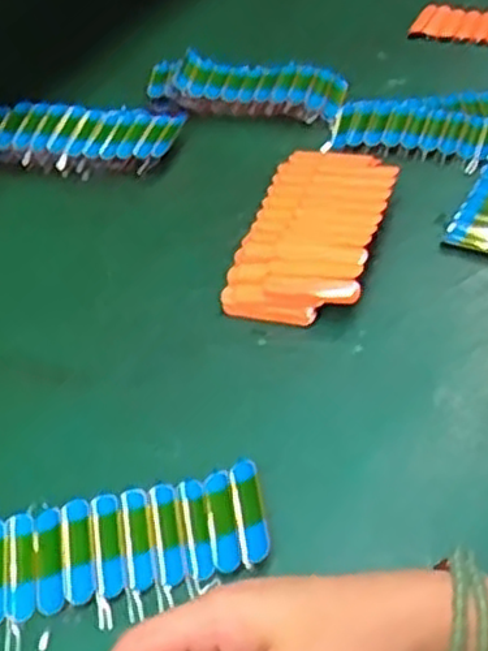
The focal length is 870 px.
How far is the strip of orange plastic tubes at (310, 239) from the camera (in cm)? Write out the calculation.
Opposite edges: (334, 153), (281, 324)
True size ≈ 12.6 cm
Apparent size = √((334 - 281)² + (324 - 153)²) = 179 px
Depth = focal length × true size / apparent size = 870 × 12.6 / 179 = 61.2 cm
